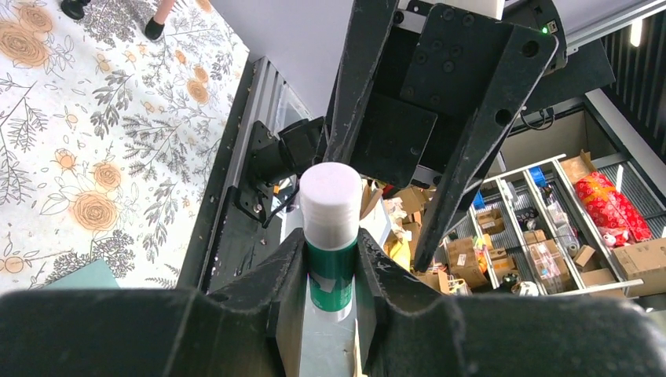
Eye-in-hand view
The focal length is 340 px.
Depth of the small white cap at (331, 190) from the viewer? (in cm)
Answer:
Roughly 10.4 cm.
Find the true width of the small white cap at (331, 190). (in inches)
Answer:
roughly 0.7 in
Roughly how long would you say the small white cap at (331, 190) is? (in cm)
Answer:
around 2.9 cm
